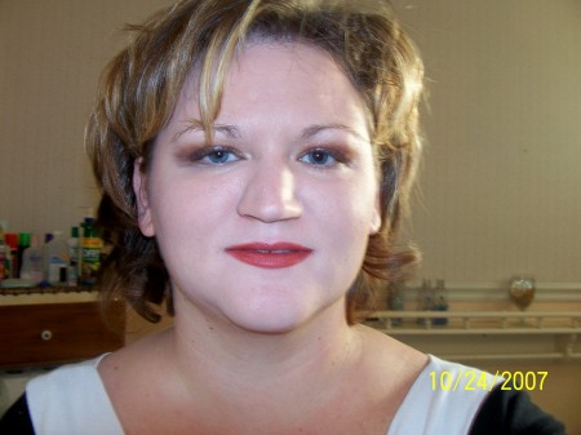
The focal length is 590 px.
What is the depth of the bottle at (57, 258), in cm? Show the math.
Opposite edges: (56, 231), (56, 285)
Real size ≈ 19.1 cm
Size in pixels = 285 - 231 = 54 px
Depth = focal length × real size / size in pixels = 590 × 19.1 / 54 = 208.7 cm
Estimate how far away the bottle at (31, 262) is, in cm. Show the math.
Opposite edges: (32, 234), (32, 284)
Real size ≈ 18.1 cm
Size in pixels = 284 - 234 = 50 px
Depth = focal length × real size / size in pixels = 590 × 18.1 / 50 = 213.6 cm
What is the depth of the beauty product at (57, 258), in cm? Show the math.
Opposite edges: (55, 231), (55, 285)
Real size ≈ 19.2 cm
Size in pixels = 285 - 231 = 54 px
Depth = focal length × real size / size in pixels = 590 × 19.2 / 54 = 209.8 cm
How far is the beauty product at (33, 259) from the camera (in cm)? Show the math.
Opposite edges: (36, 234), (32, 284)
Real size ≈ 18.1 cm
Size in pixels = √((36 - 32)² + (284 - 234)²) = 50 px
Depth = focal length × real size / size in pixels = 590 × 18.1 / 50 = 213.6 cm
